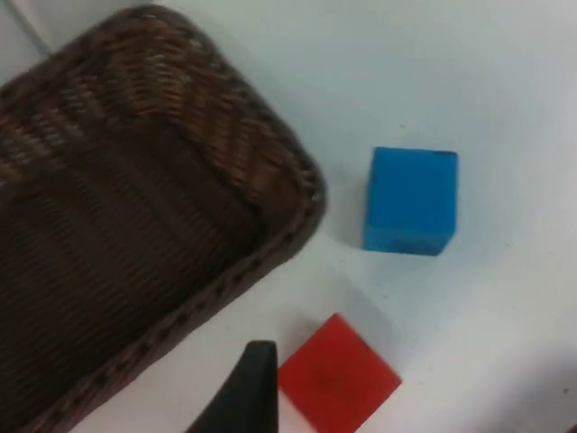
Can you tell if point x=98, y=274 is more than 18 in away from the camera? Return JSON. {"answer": false}
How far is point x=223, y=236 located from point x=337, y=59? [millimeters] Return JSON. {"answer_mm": 157}
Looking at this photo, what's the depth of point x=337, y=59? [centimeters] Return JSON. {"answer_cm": 40.0}
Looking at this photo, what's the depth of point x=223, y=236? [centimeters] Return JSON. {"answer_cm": 34.7}
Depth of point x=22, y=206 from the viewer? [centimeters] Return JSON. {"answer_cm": 36.5}
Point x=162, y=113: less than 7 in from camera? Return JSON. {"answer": false}
